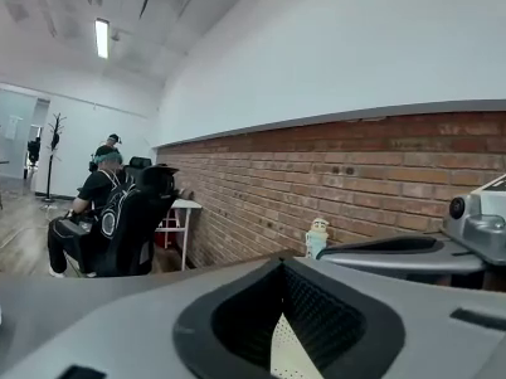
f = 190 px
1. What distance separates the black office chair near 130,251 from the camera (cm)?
From the viewpoint of this photo, the black office chair near 130,251 is 95.0 cm away.
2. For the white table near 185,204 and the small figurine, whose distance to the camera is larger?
In terms of distance to the camera, between the white table near 185,204 and the small figurine the larger belongs to the white table.
